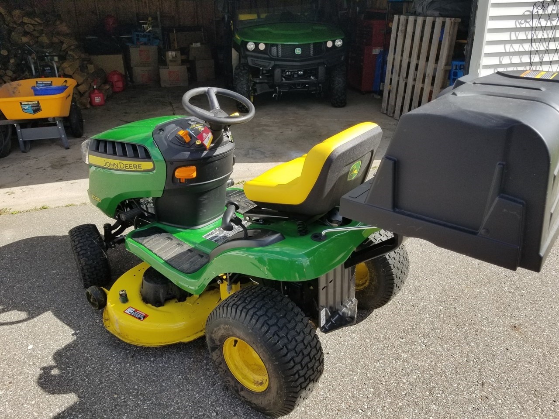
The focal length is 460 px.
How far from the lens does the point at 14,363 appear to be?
8.11 ft

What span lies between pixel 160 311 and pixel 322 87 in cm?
586

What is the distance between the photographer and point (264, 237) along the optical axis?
80.7 inches

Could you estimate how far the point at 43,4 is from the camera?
10.4 metres

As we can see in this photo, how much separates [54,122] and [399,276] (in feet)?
17.3

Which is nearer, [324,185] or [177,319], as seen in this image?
[324,185]

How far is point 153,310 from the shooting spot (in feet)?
8.32

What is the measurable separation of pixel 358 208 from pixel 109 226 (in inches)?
84.9

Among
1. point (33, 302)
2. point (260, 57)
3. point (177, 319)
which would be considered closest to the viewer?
point (177, 319)

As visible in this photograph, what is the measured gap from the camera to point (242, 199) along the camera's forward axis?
3.19 m

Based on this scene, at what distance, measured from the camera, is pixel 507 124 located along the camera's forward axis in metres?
1.27

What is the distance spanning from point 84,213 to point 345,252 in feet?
10.00

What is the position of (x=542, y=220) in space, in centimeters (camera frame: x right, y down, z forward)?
(73, 3, 127)

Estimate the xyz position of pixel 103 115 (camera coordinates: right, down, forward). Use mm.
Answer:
(-2861, -1539, 7500)

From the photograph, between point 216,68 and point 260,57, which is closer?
point 260,57

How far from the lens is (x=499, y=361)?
7.93ft

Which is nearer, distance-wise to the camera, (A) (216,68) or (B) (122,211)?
(B) (122,211)

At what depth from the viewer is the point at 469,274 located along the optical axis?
126 inches

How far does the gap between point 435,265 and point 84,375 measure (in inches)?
93.4

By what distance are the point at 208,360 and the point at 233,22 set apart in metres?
6.70

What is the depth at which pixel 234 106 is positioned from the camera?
7785mm

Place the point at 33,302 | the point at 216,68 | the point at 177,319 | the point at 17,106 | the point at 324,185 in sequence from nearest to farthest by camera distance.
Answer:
the point at 324,185 < the point at 177,319 < the point at 33,302 < the point at 17,106 < the point at 216,68

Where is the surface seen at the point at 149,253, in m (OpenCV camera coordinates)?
(-0.71, 0.24, 2.53)
